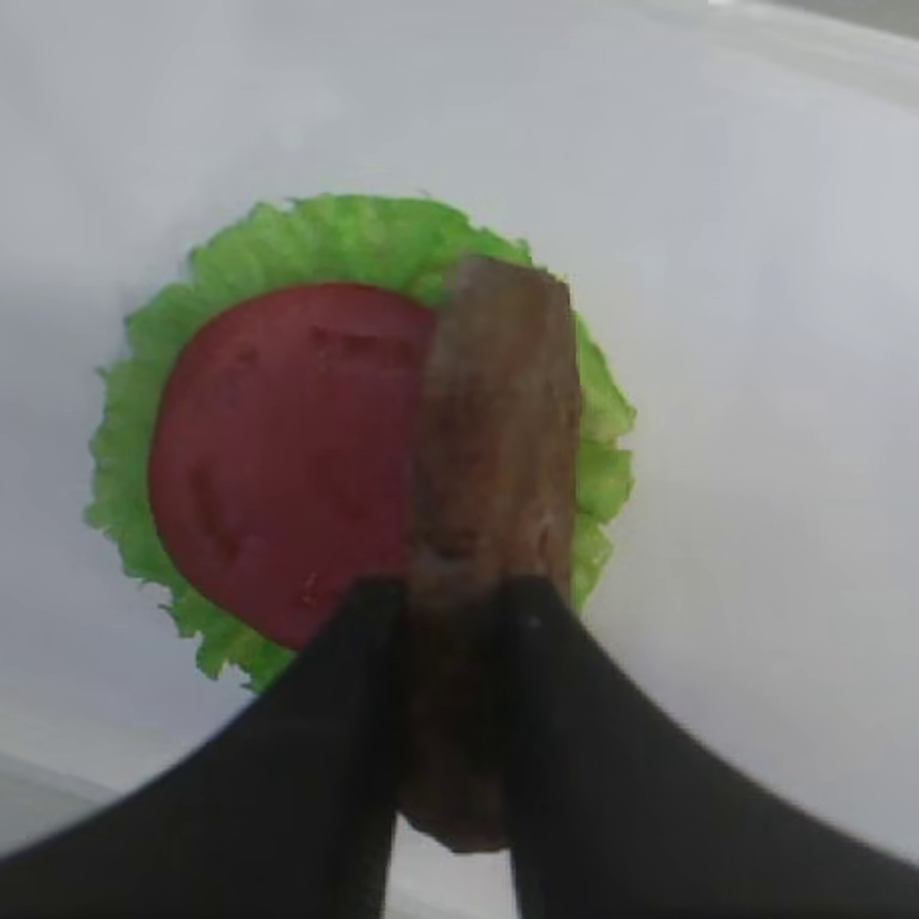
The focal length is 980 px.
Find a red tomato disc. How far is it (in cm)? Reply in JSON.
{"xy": [281, 468], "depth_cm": 21.8}
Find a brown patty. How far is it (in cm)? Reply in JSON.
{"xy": [494, 484], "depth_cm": 11.6}
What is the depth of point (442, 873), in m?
0.253
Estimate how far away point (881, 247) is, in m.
0.211
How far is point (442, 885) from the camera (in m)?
0.254
